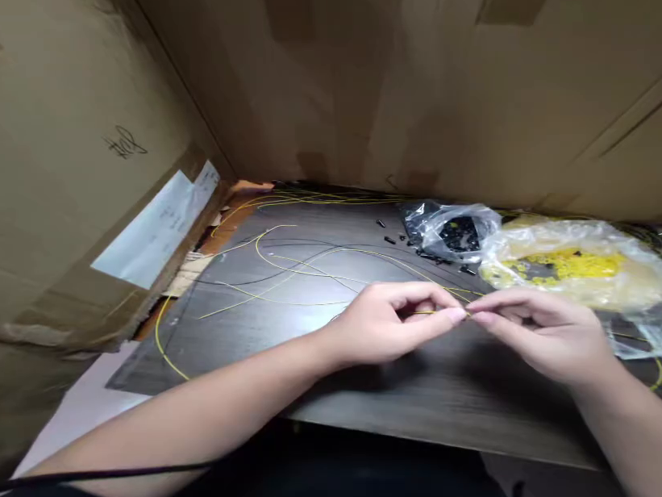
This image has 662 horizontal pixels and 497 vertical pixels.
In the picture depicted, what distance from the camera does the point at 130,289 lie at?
0.34m

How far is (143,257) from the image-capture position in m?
0.35

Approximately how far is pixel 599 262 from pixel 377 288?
41.2 centimetres

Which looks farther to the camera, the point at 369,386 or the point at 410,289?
the point at 369,386

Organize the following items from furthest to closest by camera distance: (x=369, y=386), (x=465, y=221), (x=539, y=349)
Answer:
(x=465, y=221), (x=369, y=386), (x=539, y=349)

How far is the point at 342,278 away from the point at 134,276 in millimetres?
261

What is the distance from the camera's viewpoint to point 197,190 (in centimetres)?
44.0

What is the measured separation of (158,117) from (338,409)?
0.51m

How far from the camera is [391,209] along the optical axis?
0.49 m

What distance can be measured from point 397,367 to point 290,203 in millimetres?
413

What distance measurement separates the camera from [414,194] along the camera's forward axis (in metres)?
0.50

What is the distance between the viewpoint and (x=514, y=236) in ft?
1.19

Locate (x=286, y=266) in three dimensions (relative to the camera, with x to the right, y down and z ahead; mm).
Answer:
(-65, 36, 393)

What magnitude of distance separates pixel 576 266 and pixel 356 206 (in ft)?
1.29

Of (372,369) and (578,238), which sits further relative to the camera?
(578,238)

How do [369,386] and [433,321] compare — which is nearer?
[433,321]

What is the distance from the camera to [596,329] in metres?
0.17

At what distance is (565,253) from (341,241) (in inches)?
14.55

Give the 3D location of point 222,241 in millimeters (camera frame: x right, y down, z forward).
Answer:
(-183, -16, 459)

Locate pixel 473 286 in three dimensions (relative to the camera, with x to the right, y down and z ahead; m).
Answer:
(0.211, 0.074, 0.352)

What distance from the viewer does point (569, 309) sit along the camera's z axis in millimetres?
171

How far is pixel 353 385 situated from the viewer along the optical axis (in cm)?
27.0

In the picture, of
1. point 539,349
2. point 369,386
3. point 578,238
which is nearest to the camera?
point 539,349
